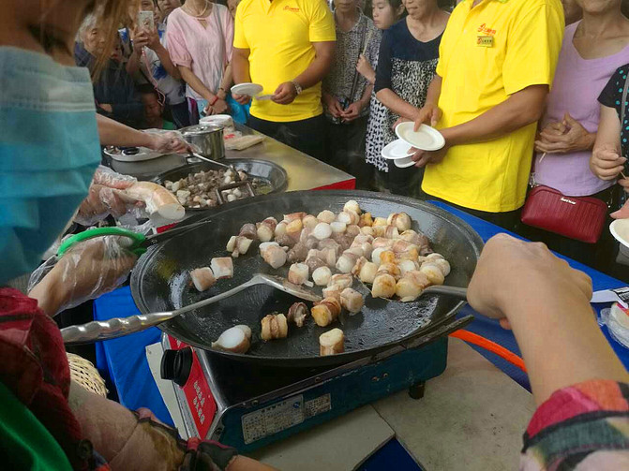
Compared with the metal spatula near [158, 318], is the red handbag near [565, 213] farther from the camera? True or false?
true
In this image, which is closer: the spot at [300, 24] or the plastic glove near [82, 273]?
the plastic glove near [82, 273]
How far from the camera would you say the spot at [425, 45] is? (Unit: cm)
158 centimeters
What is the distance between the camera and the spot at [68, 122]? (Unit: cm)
50 centimeters
